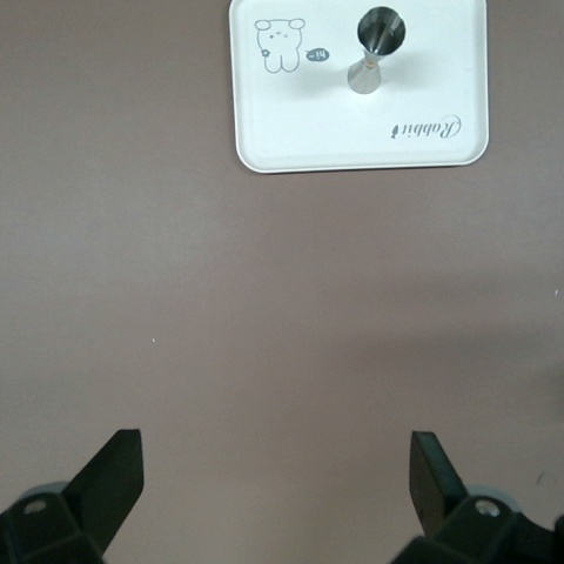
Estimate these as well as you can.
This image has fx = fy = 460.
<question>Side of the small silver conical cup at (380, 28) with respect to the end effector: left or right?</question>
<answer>right</answer>
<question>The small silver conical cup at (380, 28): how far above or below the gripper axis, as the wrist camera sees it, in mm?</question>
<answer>286 up</answer>
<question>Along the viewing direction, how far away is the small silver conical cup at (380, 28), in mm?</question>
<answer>436</answer>
